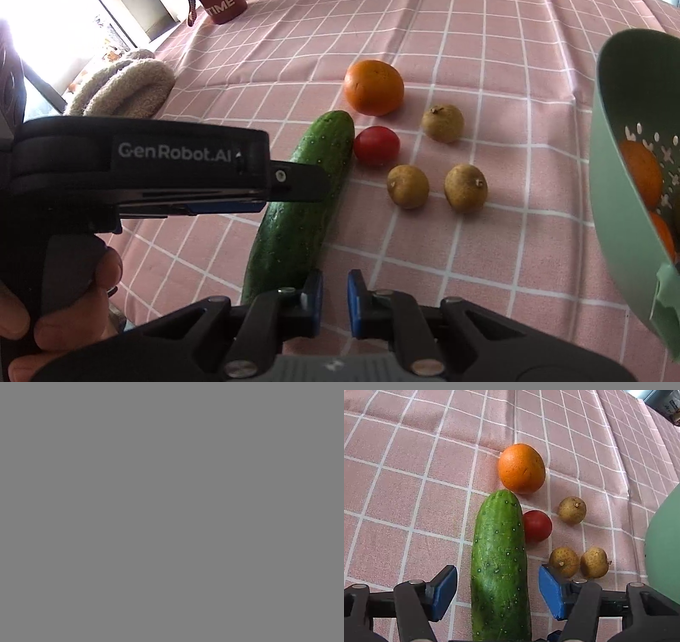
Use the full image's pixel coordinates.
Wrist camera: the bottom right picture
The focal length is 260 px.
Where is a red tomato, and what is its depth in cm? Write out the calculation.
Pixel: (537, 525)
Edge pixels: (536, 510), (540, 542)
Size in the image = √((540 - 536)² + (542 - 510)²) = 32 px
Actual size ≈ 2.5 cm
Distance from the camera = focal length · actual size / size in the image = 260 · 2.5 / 32 = 20.3 cm
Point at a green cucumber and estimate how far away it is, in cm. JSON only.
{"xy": [500, 565], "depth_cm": 14.3}
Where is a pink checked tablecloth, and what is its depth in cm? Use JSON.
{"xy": [357, 433], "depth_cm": 19.9}
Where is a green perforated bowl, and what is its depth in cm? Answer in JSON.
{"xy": [671, 527], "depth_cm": 20.7}
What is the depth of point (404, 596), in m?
0.089
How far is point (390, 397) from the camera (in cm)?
23.2
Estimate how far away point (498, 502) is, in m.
0.160
